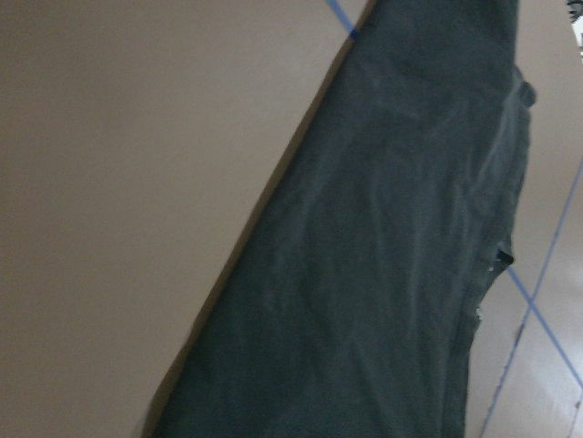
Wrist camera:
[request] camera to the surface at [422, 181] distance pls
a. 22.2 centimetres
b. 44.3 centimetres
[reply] b.
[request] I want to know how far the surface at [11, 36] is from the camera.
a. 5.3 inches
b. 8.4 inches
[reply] b.
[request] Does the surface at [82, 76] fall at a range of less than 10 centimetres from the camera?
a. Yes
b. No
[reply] b.
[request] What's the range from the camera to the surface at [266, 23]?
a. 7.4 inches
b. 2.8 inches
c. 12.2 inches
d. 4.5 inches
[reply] c.
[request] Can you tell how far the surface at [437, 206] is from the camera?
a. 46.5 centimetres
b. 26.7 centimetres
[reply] a.
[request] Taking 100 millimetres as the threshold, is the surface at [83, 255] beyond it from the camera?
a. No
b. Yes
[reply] b.
